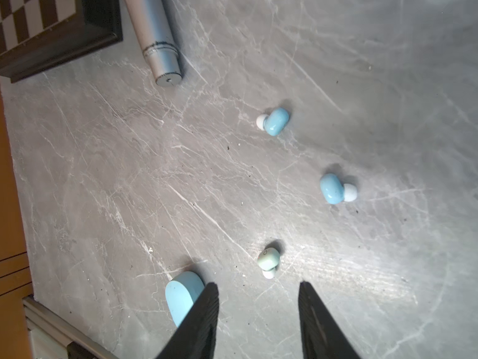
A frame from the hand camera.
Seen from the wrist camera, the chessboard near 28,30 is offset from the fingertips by 281 millimetres left.
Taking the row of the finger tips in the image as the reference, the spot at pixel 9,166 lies above it.
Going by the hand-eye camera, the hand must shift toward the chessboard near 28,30 up.
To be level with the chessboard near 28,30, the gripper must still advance 246 millimetres.
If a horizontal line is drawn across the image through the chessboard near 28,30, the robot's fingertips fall below it.
